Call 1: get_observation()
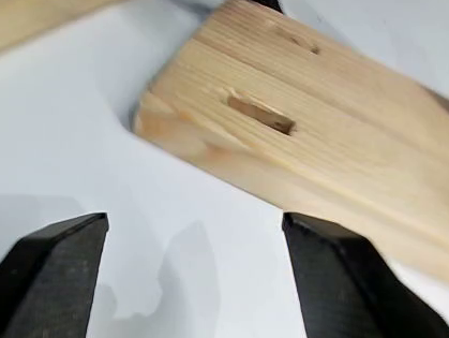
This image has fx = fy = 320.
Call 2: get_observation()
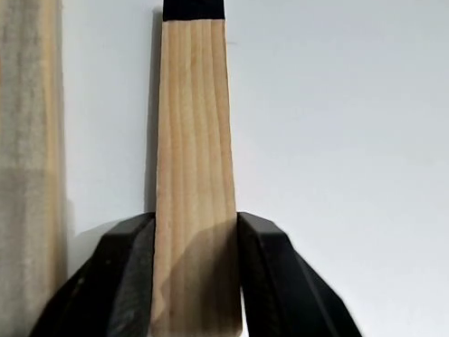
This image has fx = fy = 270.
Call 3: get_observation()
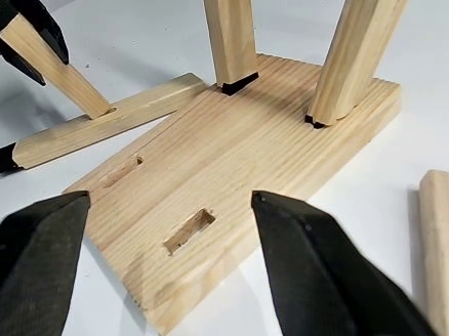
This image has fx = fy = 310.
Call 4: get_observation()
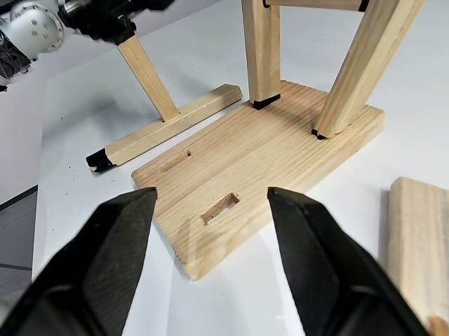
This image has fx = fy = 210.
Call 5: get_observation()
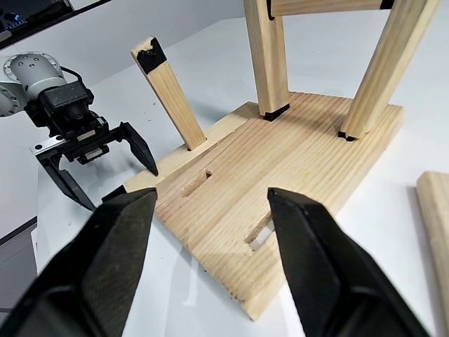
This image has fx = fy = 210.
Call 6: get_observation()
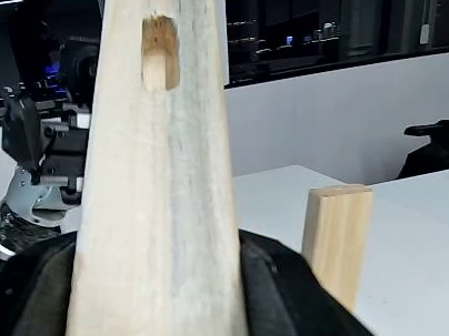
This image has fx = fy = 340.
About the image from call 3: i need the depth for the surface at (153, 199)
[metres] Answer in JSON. {"result_m": 0.211}
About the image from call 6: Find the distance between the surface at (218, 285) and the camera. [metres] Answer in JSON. {"result_m": 0.073}
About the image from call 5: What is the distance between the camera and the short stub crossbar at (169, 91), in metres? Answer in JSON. {"result_m": 0.218}
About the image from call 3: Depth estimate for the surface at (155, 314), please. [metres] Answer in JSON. {"result_m": 0.156}
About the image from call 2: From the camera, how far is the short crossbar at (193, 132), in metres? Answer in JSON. {"result_m": 0.107}
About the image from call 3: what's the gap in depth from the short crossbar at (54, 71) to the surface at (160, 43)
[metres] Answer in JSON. {"result_m": 0.184}
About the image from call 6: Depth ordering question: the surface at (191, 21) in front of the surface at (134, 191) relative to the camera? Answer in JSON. {"result": false}
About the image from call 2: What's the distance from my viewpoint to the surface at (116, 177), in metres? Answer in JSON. {"result_m": 0.109}
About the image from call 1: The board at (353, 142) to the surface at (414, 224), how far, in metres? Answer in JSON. {"result_m": 0.049}
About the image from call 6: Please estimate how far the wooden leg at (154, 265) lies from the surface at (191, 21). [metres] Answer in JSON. {"result_m": 0.078}
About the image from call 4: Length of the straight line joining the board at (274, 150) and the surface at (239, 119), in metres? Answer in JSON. {"result_m": 0.071}
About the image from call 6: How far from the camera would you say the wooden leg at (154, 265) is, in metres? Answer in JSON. {"result_m": 0.073}
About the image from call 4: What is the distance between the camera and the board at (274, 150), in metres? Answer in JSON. {"result_m": 0.206}
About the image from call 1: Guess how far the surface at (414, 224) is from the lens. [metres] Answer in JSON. {"result_m": 0.150}
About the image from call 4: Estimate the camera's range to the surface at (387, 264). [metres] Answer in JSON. {"result_m": 0.142}
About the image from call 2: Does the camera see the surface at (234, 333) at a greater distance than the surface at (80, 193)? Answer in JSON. {"result": false}
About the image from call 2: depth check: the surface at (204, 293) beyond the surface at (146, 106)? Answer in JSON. {"result": false}
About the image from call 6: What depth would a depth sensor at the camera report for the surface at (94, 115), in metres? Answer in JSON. {"result_m": 0.094}
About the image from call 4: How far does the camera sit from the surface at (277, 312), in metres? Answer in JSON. {"result_m": 0.141}
